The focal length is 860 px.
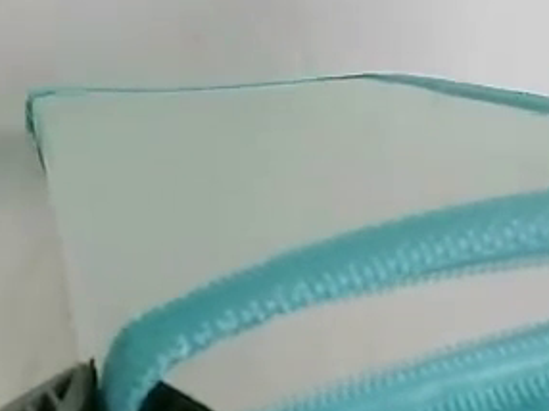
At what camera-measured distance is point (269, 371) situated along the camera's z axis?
1.069 ft

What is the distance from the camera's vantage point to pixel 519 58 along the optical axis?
1.285 feet

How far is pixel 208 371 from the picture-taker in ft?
1.04

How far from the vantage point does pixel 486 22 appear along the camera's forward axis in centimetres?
39.2

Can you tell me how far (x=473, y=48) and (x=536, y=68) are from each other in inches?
1.14

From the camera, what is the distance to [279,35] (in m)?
0.36

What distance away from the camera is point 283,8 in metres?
0.37

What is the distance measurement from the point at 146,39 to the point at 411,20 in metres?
0.12

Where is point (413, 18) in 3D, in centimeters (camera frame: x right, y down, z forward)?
(5.8, -8.0, 38.3)

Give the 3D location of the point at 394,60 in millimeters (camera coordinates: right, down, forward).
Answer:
(50, -61, 375)

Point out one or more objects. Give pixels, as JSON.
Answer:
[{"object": "teal zipper", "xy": [436, 252]}]

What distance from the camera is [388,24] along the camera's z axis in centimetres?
37.9

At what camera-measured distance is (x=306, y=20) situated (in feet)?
1.21
